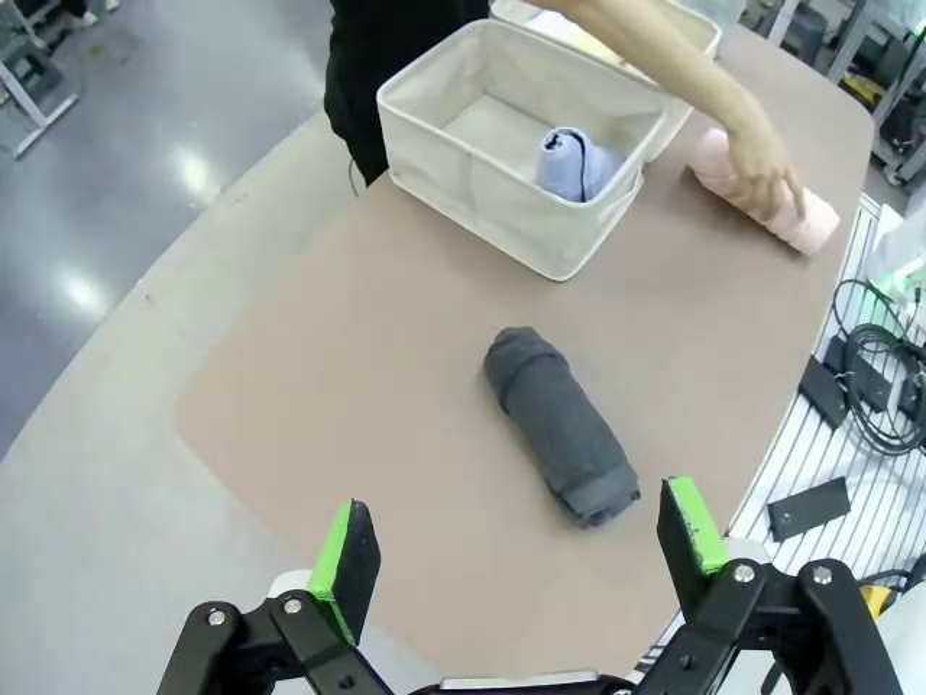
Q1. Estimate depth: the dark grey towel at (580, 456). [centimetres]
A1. Depth: 46.2 centimetres.

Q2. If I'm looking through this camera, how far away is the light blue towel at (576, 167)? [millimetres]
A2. Around 487 millimetres.

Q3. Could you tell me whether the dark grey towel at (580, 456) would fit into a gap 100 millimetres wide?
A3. yes

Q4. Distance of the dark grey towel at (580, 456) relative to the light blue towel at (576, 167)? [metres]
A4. approx 0.278 metres

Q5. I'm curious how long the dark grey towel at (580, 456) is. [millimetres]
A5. 212 millimetres or so.

